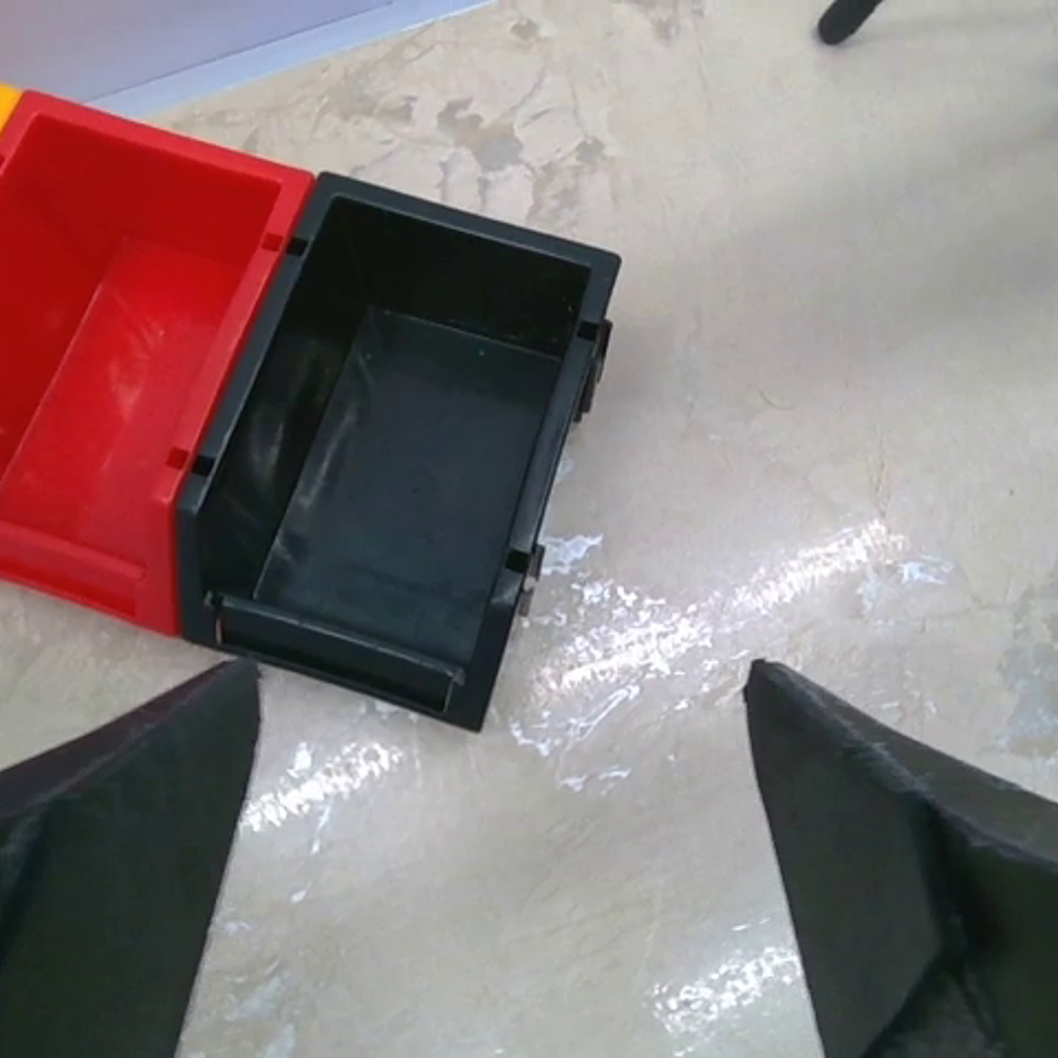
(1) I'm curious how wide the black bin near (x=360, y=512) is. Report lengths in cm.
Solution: 11.8 centimetres, roughly.
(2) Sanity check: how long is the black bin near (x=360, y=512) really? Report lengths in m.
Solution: 0.180 metres, roughly.
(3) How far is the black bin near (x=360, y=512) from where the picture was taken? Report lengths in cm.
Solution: Looks like 36.9 centimetres.
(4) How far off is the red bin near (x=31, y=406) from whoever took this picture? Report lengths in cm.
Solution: Around 36.7 centimetres.
